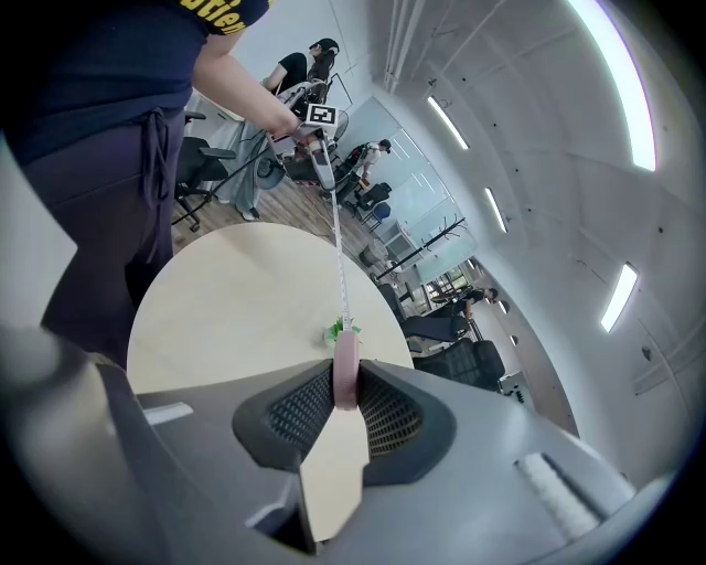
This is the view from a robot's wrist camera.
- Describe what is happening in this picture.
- A gripper holds one end of a stretched measuring tape over a round table while a person with another device holds the other end, in an office-like room with other people in the background.
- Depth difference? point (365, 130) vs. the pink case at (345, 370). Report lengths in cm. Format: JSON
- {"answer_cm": 317.4}
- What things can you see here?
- Gripper jaws, pink object, measuring tape, round table, green item, black-and-white marker, chairs, people, ceiling lights
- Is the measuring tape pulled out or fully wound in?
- The measuring tape is pulled out and stretched straight.
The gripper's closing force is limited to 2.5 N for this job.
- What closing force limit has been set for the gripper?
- 2.5 N
